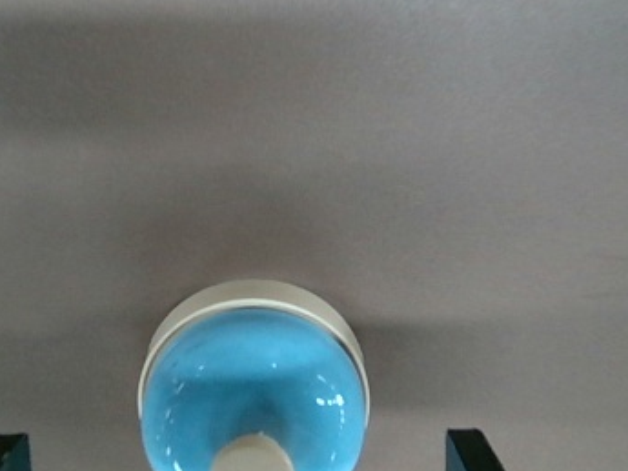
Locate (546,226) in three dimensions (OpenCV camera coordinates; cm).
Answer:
(6.3, -0.3, 19.4)

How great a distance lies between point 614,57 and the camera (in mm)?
180

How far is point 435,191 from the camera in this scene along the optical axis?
0.621ft

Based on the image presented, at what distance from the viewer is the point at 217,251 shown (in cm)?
19.2

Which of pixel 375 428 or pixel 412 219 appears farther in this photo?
pixel 375 428

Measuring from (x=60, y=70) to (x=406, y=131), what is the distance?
9.0 cm

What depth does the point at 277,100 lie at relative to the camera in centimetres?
17.8

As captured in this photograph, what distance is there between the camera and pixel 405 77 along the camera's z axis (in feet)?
0.585

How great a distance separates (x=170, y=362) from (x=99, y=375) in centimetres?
3.7

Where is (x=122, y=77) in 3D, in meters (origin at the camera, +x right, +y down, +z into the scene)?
(-0.048, -0.040, 0.174)

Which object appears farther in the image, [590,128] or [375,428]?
[375,428]

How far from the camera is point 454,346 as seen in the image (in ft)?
0.672

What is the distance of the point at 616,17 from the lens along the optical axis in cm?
17.7

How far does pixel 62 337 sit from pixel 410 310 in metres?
0.098

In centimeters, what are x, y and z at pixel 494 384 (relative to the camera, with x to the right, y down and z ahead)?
(5.2, 4.3, 21.0)

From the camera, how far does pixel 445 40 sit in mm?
176

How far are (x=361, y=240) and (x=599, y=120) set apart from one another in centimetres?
7.0

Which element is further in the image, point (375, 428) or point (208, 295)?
point (375, 428)

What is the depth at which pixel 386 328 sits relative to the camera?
7.96 inches

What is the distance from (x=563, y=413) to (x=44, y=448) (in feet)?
0.502

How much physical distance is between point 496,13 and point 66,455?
173 millimetres
